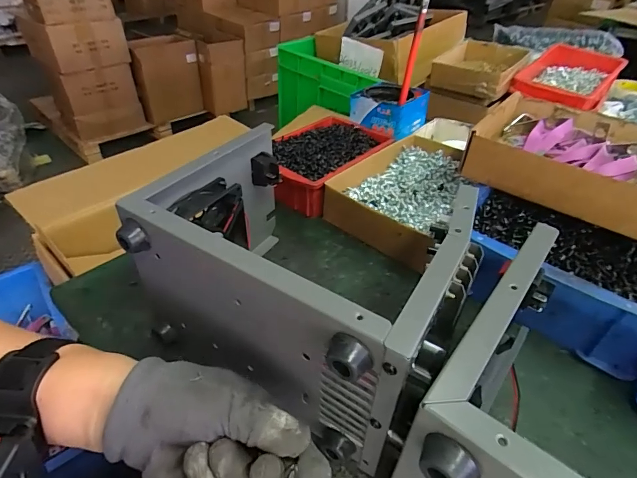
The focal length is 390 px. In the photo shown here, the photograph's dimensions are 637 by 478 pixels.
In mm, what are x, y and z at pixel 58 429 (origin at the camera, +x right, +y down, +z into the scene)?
(-162, 119, 242)

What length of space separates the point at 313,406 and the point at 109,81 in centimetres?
243.3

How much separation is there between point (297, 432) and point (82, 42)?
2567 millimetres

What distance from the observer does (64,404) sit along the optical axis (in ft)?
0.800

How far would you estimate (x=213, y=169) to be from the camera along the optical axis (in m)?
0.354

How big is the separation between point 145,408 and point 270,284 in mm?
107

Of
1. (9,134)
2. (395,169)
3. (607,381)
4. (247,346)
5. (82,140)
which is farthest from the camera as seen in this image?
(82,140)

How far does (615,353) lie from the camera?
13.73 inches

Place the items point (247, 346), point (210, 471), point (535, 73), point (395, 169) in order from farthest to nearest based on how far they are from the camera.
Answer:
point (535, 73) > point (395, 169) > point (247, 346) > point (210, 471)

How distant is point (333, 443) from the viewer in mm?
275

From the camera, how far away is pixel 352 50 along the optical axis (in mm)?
1111

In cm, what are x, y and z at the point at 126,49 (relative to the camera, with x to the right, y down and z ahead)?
(-106.8, -105.1, 216.1)

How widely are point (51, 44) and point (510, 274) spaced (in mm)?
2526

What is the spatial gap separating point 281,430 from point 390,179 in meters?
0.412

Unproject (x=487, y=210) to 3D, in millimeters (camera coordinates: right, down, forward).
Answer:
(192, -33, 441)

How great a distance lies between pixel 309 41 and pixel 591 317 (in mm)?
1106

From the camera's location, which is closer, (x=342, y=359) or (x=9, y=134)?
(x=342, y=359)

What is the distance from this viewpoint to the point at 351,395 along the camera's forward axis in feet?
0.789

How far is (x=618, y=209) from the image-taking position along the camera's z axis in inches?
14.57

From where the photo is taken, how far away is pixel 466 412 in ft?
0.553

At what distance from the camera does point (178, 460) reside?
0.238 m

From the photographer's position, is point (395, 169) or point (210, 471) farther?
point (395, 169)

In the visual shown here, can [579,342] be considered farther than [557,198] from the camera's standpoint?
No
